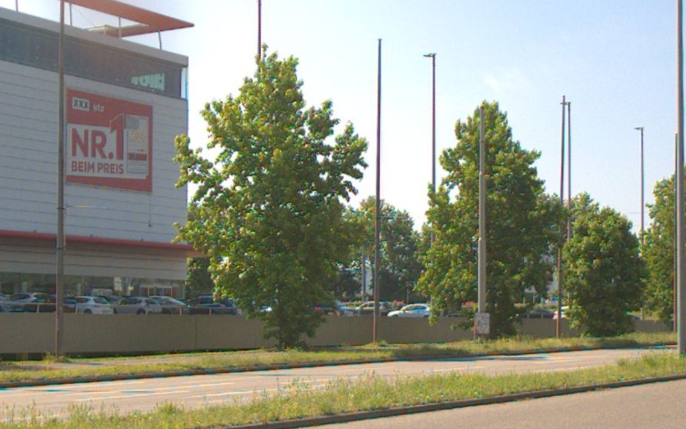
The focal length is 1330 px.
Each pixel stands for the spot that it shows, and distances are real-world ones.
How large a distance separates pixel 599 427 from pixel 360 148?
104 feet

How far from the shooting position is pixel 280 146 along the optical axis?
154 feet

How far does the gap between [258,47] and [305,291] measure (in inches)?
505

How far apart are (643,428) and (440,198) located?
150ft

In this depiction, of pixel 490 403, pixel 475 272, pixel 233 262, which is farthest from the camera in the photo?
pixel 475 272

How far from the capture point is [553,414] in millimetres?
18381

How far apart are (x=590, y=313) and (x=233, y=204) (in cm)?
2978

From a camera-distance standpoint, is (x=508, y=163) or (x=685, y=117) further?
(x=508, y=163)

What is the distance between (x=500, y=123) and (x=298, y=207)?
1602cm

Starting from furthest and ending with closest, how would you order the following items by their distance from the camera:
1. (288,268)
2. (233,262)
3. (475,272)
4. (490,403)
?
(475,272) → (233,262) → (288,268) → (490,403)

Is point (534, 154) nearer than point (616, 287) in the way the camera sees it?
Yes

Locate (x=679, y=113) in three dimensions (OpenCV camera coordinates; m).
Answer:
(7.36, -2.11, 29.18)

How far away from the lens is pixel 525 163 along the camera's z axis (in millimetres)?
58622

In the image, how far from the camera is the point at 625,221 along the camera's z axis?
71.6 metres

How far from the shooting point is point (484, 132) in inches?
2394

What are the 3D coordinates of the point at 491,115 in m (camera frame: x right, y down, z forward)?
(6.82, -4.29, 61.05)

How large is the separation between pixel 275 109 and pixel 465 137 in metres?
14.4

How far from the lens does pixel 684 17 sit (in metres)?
29.4

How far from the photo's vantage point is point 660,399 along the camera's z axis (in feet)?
69.3

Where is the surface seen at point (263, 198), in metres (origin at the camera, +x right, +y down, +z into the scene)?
(-2.78, -0.54, 46.57)

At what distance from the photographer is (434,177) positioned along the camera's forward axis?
2693 inches

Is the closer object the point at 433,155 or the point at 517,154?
the point at 517,154

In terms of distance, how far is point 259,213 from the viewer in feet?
154
